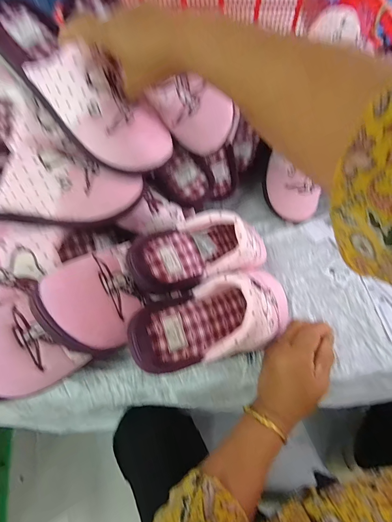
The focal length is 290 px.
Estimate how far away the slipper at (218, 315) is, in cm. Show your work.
Edges: (128, 341), (287, 300)
Real size parallel to the image plane ≈ 18.9 cm
Size in the image = √((287 - 128)² + (341 - 300)²) = 164 px
Depth = focal length · real size / size in the image = 290 · 18.9 / 164 = 33.4 cm
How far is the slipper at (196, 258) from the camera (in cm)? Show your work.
Edges: (128, 272), (256, 232)
Real size parallel to the image plane ≈ 16.9 cm
Size in the image = √((256 - 128)² + (272 - 232)²) = 134 px
Depth = focal length · real size / size in the image = 290 · 16.9 / 134 = 36.6 cm
